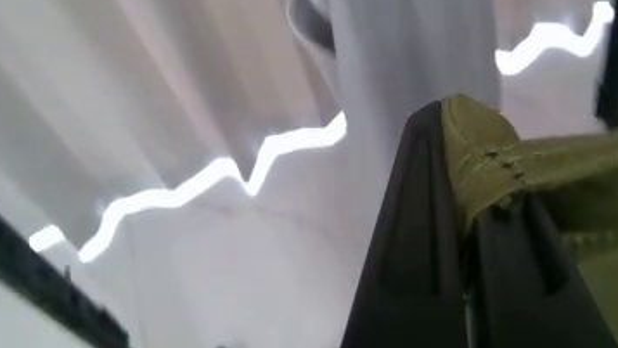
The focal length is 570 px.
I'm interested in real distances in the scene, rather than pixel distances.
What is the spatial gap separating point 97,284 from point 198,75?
52.7cm

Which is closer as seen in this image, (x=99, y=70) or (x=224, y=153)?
(x=99, y=70)

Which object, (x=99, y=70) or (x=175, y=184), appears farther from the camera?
(x=175, y=184)

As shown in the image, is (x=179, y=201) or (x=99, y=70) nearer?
(x=99, y=70)

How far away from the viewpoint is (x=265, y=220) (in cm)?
137.3

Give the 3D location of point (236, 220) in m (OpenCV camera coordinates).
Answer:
(-0.166, 0.108, 1.396)

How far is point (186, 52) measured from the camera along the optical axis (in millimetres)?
1231

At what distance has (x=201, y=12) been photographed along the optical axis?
1.180 metres

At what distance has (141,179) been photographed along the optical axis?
1439 millimetres

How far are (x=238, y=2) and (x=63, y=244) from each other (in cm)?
73.1

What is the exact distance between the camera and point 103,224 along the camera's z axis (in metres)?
1.467

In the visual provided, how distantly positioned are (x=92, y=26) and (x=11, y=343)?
70.1 centimetres

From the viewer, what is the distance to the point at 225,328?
1.216m

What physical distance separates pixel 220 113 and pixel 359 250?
457 mm

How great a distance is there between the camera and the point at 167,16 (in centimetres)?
116.4

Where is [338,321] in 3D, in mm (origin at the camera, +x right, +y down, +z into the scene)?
(63, 292, 1152)

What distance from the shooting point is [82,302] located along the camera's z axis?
65.8 centimetres

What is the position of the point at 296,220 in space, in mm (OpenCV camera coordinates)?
(-23, 107, 1349)

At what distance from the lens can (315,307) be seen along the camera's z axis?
1.191m

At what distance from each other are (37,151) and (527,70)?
120.7 centimetres

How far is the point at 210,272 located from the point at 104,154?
0.359 meters
